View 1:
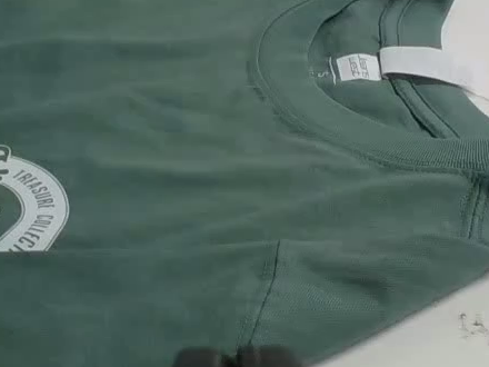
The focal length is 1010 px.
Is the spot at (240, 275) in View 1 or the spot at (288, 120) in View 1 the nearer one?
spot at (240, 275) in View 1

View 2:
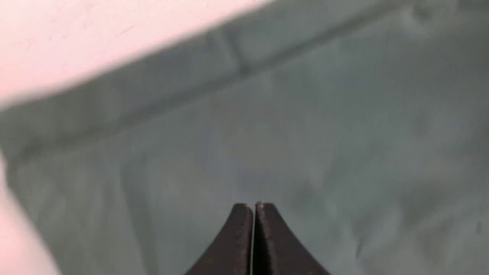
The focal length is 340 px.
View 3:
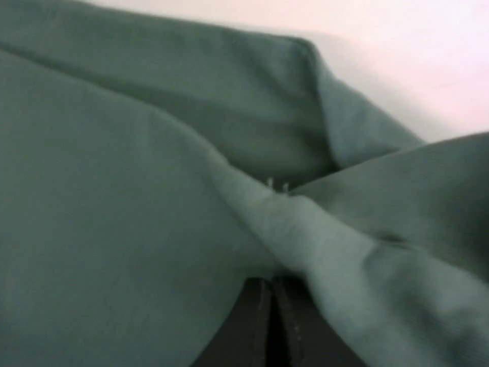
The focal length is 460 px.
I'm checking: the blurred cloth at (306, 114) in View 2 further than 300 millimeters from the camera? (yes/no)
no

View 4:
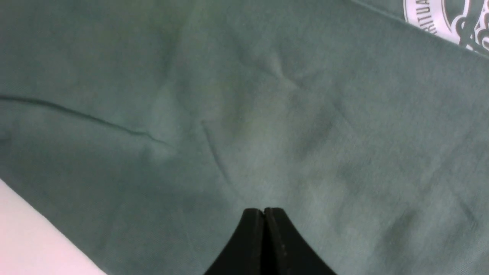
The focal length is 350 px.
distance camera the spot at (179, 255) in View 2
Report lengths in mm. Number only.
193

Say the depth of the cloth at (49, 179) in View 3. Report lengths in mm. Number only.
187

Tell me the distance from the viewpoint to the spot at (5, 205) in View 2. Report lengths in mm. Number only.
193

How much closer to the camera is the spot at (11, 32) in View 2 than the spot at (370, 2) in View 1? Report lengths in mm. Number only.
337

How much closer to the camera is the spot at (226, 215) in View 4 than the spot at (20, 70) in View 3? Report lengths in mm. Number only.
28

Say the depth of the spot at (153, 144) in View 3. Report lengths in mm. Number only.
178

